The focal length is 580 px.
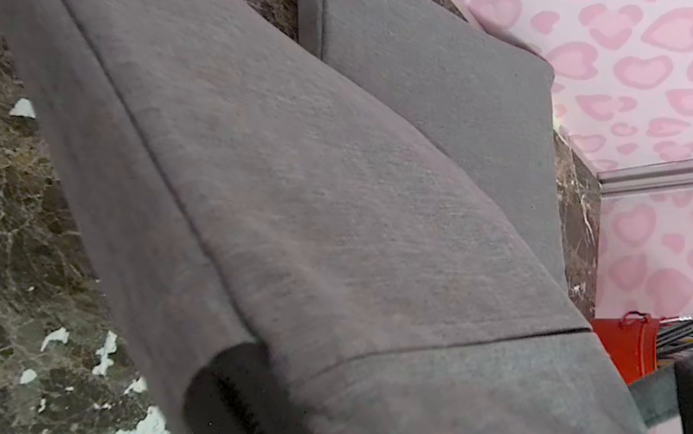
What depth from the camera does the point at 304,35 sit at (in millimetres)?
430

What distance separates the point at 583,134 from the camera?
81.9 centimetres

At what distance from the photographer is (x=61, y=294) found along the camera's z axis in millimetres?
319

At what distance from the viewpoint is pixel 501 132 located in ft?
1.90

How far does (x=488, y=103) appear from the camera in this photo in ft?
1.84

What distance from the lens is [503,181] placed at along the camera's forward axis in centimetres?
57.7

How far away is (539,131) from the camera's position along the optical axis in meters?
0.64

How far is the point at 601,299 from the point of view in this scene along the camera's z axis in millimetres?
875

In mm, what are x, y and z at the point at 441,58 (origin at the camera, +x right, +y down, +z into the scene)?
(86, -132, 510)

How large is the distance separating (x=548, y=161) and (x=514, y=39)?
0.480 ft

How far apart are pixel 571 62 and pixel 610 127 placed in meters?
0.16

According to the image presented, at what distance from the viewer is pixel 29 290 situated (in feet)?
1.02

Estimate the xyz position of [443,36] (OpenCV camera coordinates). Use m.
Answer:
(0.088, -0.151, 0.513)

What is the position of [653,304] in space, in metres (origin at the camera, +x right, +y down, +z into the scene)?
(0.470, 0.127, 0.815)
